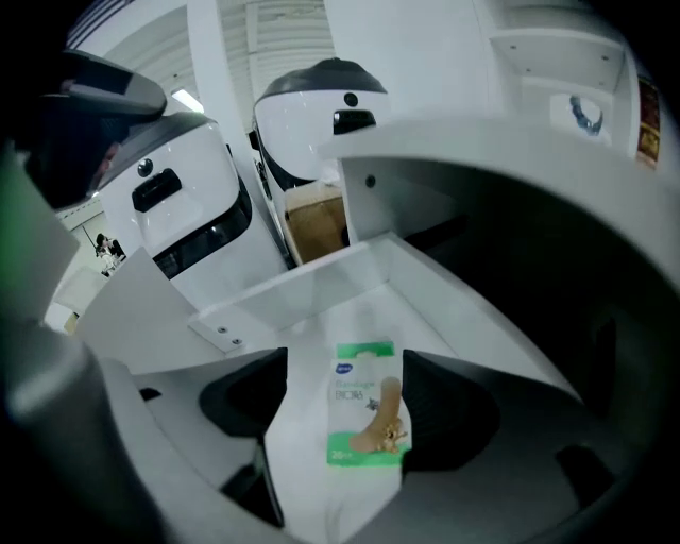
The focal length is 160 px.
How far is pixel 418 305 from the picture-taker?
20.9cm

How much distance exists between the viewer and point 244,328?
19.8cm

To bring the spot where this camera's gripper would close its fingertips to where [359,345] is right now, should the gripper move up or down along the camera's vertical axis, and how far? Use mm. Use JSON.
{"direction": "down", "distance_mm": 43}

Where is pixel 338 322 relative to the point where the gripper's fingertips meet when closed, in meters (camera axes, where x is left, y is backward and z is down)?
(-0.001, -0.119, 0.020)

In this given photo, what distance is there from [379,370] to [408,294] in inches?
4.37

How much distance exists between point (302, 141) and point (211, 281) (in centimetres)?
60.6

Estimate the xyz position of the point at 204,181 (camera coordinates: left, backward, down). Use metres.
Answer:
(0.452, -0.386, -0.298)

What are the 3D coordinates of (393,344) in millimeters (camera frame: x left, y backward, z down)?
(-65, -190, 93)

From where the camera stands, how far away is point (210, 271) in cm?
50.6

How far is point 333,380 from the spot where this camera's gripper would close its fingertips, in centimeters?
10.0

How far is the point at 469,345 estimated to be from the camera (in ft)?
0.459

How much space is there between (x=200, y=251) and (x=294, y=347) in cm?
53.2

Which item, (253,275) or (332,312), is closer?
(332,312)

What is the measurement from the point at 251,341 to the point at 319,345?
0.110 m

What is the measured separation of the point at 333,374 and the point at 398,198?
25.5 centimetres

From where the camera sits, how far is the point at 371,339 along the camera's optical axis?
0.200 metres

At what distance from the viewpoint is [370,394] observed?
153mm

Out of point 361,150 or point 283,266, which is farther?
point 283,266

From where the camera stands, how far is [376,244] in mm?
214

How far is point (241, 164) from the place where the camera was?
916 mm

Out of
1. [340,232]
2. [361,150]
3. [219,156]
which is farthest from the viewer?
[219,156]

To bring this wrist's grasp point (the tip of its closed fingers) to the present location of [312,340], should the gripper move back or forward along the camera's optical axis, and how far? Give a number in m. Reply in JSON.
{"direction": "forward", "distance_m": 0.104}

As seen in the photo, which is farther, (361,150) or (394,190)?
(394,190)

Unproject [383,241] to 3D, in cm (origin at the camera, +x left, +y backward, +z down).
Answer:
(-5.6, -21.6, -4.2)

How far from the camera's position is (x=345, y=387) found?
163 mm

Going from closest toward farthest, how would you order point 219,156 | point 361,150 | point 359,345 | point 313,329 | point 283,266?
1. point 361,150
2. point 359,345
3. point 313,329
4. point 219,156
5. point 283,266

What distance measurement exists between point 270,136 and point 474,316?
2.435ft
